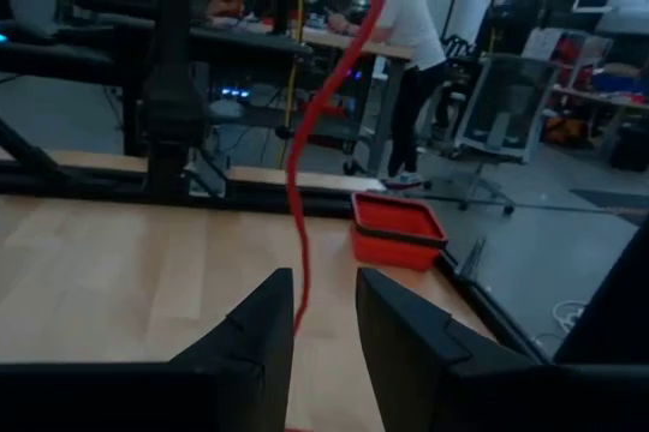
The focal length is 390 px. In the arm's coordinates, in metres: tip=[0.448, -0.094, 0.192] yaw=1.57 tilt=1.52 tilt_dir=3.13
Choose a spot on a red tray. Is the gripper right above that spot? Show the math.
Red tray: at (398, 234)
Spot straight below the gripper: below the picture
Error right in the picture ≈ 0.142 m
Error up in the picture ≈ 0.324 m
Picture right, in the arm's axes = (cos(yaw), sin(yaw)) = (cos(1.57), sin(1.57)) = (0.001, 1.000)
Picture up, in the arm's axes = (-sin(yaw), cos(yaw)) = (-1.000, 0.001)
Move = error right × picture right + error up × picture up = 0.142 × (0.001, 1.000) + 0.324 × (-1.000, 0.001) = (-0.324, 0.142) m
Target = tip + move = (0.448, -0.094) + (-0.324, 0.142) = (0.124, 0.048) m
Distance to move = √((-0.324)² + 0.142²) = 0.354 m
Lined up (within 0.02 m)? 0.354 ≥ 0.02, so no
